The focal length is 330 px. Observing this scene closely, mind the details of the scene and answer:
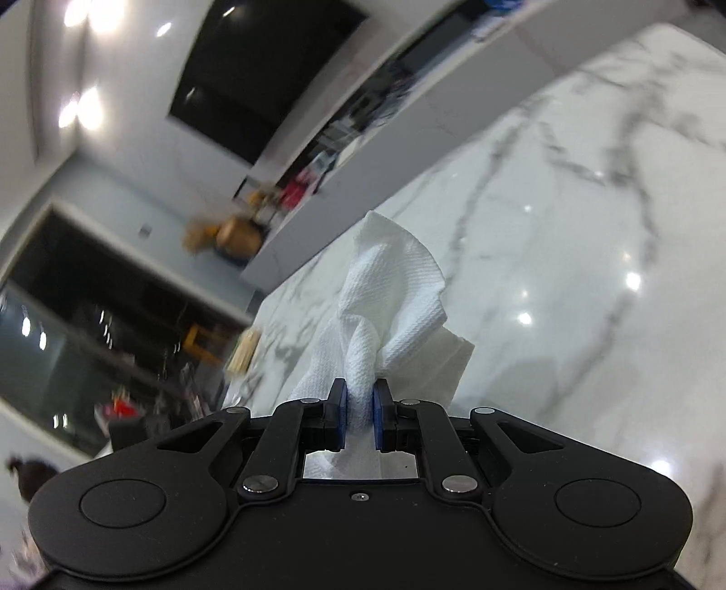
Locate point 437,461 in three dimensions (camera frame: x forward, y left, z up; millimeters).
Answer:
(64, -16, -32)

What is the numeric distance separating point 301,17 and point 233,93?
0.606m

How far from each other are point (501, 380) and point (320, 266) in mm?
550

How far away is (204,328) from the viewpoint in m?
3.285

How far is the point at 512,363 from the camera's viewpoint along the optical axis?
23.3 centimetres

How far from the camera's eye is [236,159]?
2.059 m

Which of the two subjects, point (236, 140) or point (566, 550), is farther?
point (236, 140)

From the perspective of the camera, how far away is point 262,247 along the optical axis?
2497 mm

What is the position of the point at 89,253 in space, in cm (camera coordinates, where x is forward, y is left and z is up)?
(247.0, 259.6, 49.7)

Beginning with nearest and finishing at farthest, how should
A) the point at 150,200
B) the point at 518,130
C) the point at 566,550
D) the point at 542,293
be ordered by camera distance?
the point at 566,550, the point at 542,293, the point at 518,130, the point at 150,200

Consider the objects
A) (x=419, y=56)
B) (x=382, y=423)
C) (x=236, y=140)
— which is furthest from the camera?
(x=236, y=140)

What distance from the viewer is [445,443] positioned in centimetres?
7.2

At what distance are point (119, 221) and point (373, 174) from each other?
2355 mm

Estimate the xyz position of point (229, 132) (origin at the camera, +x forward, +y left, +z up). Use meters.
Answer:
(1.761, 0.791, 1.046)

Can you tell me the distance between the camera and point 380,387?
0.124 meters

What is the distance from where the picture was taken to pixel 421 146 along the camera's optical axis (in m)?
1.427

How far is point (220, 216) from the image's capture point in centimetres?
263.2

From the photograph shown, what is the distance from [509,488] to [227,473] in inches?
2.38

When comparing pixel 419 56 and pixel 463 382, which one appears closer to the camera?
pixel 463 382

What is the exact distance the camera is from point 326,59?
1295mm

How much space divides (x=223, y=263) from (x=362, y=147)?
190.2cm

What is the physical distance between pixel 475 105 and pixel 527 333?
51.77 inches

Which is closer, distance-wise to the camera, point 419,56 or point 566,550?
point 566,550
